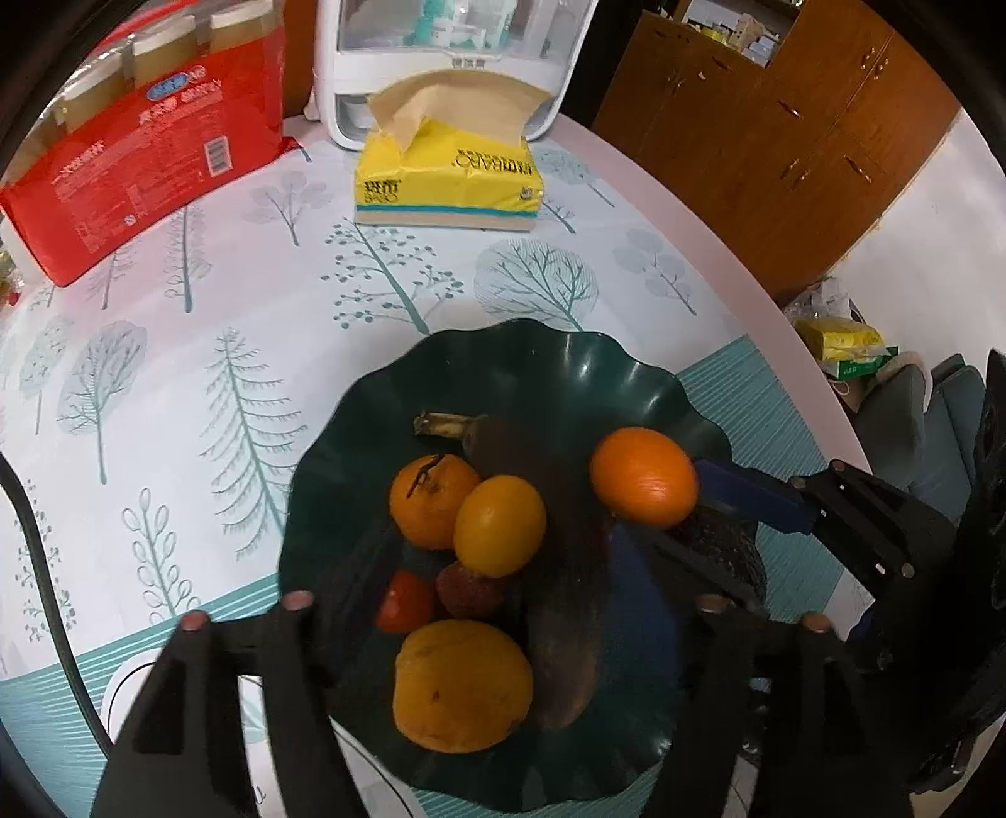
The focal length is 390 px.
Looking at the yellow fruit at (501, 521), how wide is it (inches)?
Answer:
About 1.2in.
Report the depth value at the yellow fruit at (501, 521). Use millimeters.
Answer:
About 122mm.
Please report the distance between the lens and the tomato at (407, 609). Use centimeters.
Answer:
About 12.9cm.
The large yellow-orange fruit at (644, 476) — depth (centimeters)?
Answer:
About 13.5cm.
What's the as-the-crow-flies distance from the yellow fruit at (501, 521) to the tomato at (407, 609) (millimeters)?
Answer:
About 51mm.
